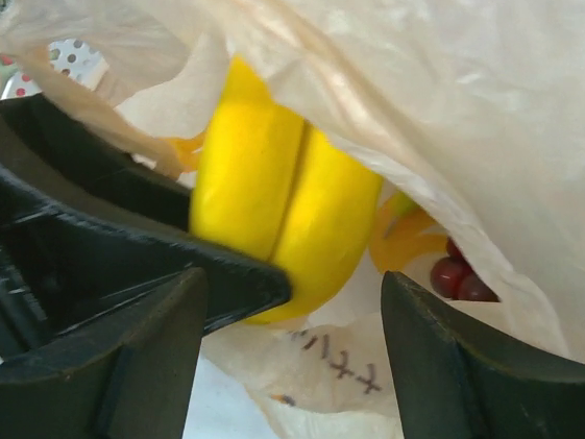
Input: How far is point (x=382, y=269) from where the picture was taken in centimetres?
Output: approx. 28.3 centimeters
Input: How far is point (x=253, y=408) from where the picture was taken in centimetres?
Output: approx. 33.8 centimeters
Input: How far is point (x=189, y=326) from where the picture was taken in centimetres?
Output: approx. 12.7 centimeters
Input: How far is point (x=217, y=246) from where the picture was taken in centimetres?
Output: approx. 16.1 centimeters
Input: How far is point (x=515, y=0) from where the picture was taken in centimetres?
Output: approx. 25.3 centimeters
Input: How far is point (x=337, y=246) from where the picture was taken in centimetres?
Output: approx. 17.2 centimeters
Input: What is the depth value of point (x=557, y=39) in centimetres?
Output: approx. 24.1 centimeters
